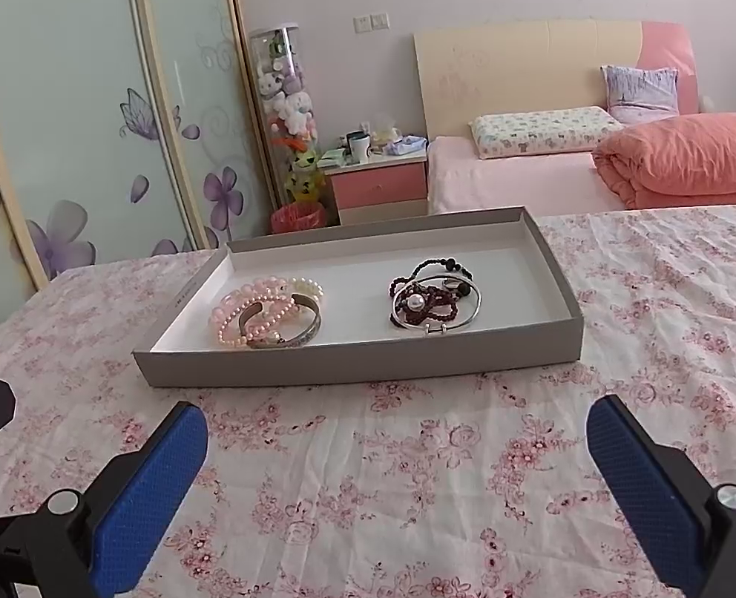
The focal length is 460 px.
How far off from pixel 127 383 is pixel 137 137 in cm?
132.4

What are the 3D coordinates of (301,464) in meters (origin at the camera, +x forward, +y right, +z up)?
(0.250, -0.039, -0.095)

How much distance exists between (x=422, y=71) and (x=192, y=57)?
1.080 meters

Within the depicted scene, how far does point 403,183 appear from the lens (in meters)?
2.009

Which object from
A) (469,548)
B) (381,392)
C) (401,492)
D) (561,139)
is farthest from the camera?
(561,139)

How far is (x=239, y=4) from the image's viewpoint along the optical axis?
197.8 cm

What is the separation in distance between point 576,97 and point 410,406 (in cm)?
219.3

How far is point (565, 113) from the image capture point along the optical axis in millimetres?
1848

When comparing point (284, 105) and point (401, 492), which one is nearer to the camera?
point (401, 492)

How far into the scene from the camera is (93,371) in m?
0.372

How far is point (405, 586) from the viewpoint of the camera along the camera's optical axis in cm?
17.4

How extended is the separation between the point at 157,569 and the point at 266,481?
0.084 metres

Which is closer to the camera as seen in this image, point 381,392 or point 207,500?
point 207,500

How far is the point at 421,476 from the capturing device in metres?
0.228

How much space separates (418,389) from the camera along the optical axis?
288 mm

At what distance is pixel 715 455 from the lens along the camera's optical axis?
181 mm

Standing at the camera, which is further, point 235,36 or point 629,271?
point 235,36

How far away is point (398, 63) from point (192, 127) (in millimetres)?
1066

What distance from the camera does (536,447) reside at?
0.227 metres

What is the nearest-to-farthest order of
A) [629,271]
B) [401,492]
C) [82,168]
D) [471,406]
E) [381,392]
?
[401,492]
[471,406]
[381,392]
[629,271]
[82,168]

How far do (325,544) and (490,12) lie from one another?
233.1 cm

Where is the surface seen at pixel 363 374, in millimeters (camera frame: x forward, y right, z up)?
(297, -3, -49)

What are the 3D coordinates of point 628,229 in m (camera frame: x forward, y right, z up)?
(0.420, 0.271, 0.070)
